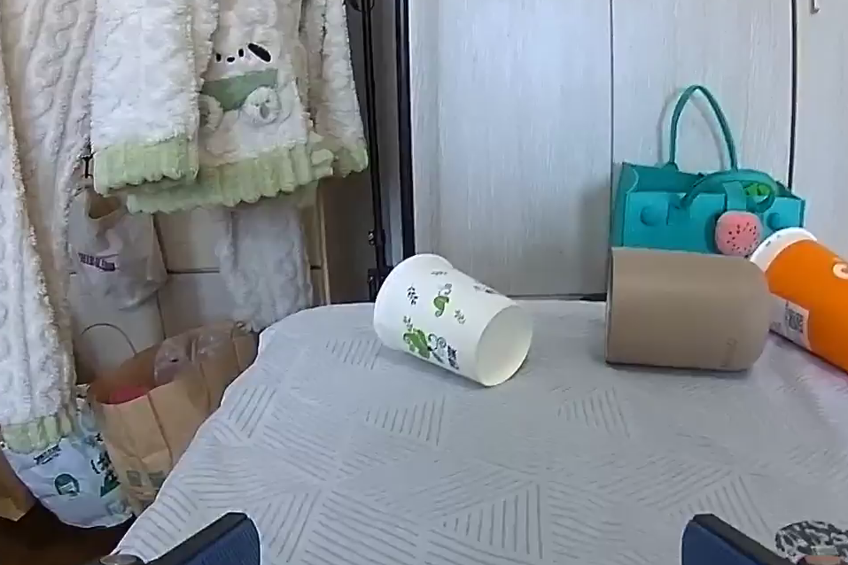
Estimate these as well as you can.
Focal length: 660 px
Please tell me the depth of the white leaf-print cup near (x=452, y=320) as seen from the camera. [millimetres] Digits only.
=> 388
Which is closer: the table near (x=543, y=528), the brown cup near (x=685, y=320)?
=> table
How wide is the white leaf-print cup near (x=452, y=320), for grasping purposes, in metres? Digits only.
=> 0.057
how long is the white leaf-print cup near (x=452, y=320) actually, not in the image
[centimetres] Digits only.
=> 10.2
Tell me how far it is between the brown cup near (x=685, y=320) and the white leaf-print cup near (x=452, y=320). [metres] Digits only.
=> 0.143
